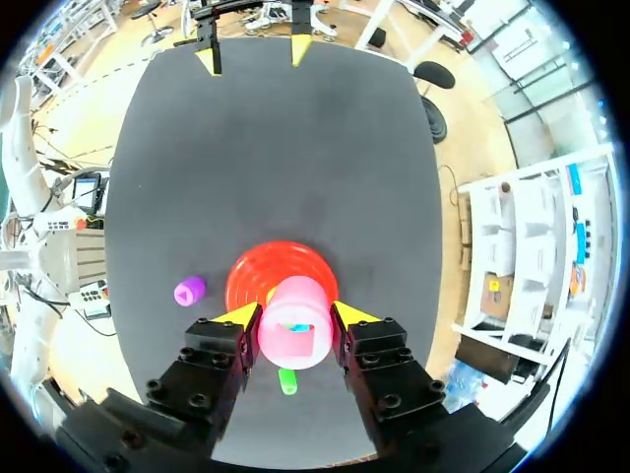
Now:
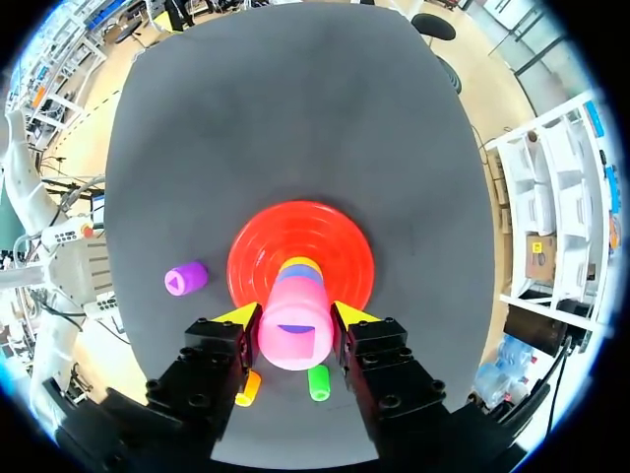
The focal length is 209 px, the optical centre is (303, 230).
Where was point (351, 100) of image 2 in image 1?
[343, 159]
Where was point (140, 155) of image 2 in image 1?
[148, 167]
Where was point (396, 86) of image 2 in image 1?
[383, 149]
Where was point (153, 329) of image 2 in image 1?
[145, 329]
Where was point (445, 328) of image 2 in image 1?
hidden
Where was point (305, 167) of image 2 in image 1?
[297, 214]
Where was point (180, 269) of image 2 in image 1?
[188, 284]
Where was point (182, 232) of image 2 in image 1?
[186, 250]
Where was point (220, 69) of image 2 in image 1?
[235, 101]
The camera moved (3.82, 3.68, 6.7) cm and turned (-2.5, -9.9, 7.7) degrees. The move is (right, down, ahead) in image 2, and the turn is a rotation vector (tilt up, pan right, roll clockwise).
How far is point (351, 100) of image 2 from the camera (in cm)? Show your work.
In image 1: (343, 159)
Lens distortion: too large to triangulate
Depth ~ 24.1 cm
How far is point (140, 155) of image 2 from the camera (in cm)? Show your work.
In image 1: (148, 167)
Lens distortion: too large to triangulate
Depth ~ 25.1 cm
